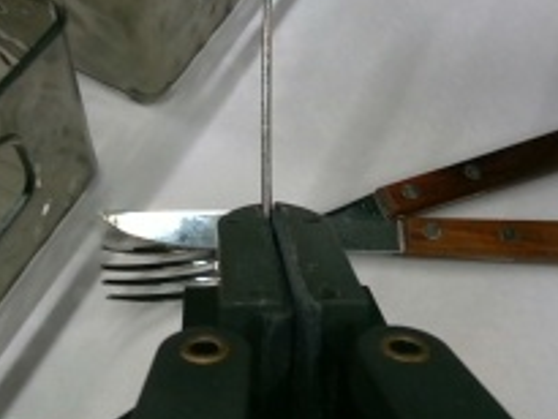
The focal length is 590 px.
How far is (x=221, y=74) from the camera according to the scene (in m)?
0.257

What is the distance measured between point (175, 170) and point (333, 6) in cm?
11.8

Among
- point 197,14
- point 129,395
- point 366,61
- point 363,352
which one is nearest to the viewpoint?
point 363,352

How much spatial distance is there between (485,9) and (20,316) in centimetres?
24.9

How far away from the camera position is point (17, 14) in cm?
17.1

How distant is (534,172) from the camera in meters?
0.237

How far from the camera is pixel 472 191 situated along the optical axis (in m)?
0.227

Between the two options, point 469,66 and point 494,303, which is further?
point 469,66

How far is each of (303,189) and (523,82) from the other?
0.379ft

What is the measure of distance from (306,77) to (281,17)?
0.125ft

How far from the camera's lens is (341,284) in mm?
82

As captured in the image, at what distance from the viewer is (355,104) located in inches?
10.05

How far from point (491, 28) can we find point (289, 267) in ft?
0.789

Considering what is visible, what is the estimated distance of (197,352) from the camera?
70mm

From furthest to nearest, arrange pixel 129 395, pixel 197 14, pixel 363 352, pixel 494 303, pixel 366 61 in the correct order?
pixel 366 61 > pixel 197 14 > pixel 494 303 > pixel 129 395 > pixel 363 352

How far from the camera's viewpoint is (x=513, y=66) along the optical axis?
27.5cm

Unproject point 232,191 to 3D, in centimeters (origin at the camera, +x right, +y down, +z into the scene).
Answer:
(-1.8, -0.7, 22.7)

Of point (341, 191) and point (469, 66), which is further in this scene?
point (469, 66)

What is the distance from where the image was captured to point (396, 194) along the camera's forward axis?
221 millimetres

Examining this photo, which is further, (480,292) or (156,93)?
(156,93)

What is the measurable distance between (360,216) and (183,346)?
0.156 m

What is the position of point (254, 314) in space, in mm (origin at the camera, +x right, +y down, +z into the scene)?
(-3, 14, 78)

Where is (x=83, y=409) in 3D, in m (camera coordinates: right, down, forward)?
(-0.062, 0.063, 0.180)
